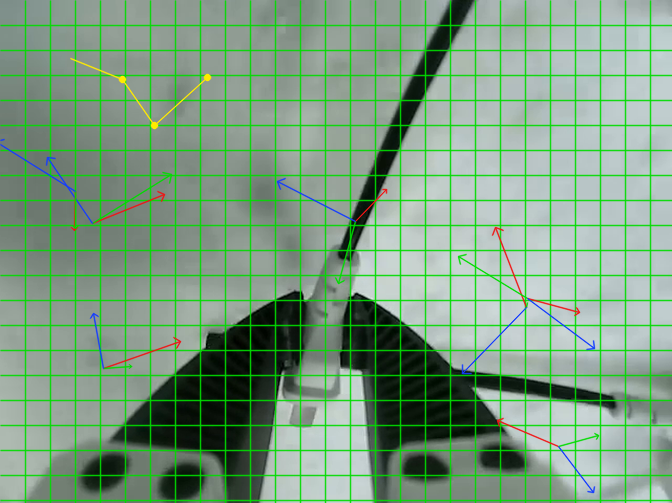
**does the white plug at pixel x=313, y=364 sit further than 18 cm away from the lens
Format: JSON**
{"estimate": false}

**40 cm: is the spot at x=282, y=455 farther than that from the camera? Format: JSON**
{"estimate": false}

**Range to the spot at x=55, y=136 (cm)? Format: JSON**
{"estimate_cm": 12.2}

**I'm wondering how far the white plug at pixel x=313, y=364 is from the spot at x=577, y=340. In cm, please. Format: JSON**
{"estimate_cm": 8.2}

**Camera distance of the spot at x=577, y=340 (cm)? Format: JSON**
{"estimate_cm": 14.6}

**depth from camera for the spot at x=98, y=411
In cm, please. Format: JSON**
{"estimate_cm": 17.2}

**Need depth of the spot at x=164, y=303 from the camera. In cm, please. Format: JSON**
{"estimate_cm": 14.6}

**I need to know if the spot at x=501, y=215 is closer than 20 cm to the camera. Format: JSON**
{"estimate": true}

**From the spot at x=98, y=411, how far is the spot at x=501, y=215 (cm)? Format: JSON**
{"estimate_cm": 15.4}

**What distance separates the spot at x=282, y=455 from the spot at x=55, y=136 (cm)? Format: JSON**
{"estimate_cm": 13.0}

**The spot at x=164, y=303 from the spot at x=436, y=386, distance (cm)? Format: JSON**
{"estimate_cm": 9.1}

